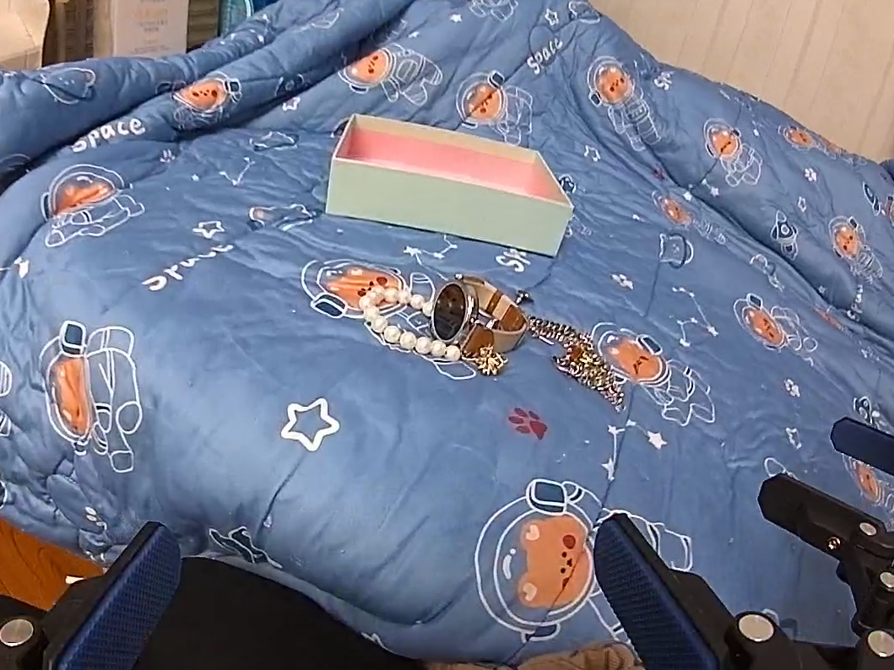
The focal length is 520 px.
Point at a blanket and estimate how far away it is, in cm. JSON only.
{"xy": [125, 283], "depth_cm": 28.5}
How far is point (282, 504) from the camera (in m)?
0.223
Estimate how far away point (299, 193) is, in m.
0.430
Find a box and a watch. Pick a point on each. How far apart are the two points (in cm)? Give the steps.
Box: pixel (392, 172), depth: about 38.2 cm
Watch: pixel (476, 317), depth: about 31.1 cm
Offset in the image plane: about 13.3 cm
Depth offset = 38.2 - 31.1 = 7.1 cm
Distance = sqrt(offset in the image plane^2 + depth offset^2) = sqrt(13.3^2 + 7.1^2) = 15.1 cm
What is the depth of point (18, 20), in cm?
84.1
